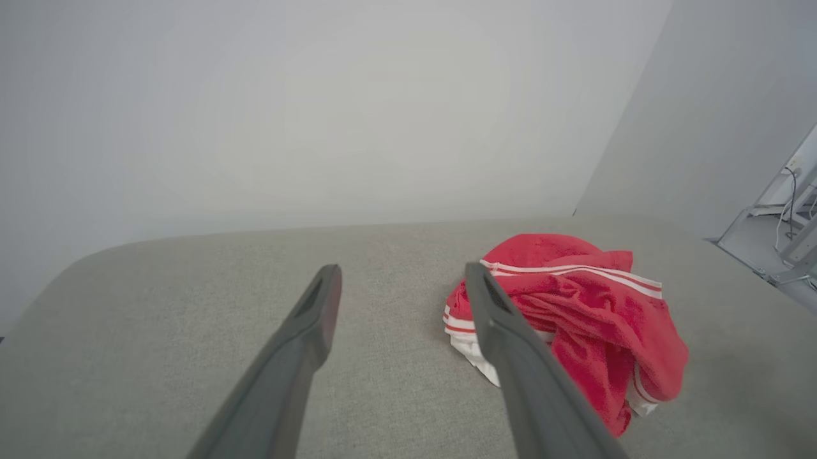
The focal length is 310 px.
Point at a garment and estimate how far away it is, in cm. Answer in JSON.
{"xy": [594, 310], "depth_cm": 24.0}
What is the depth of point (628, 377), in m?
0.26
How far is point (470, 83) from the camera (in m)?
0.57
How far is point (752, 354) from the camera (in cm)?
37.2
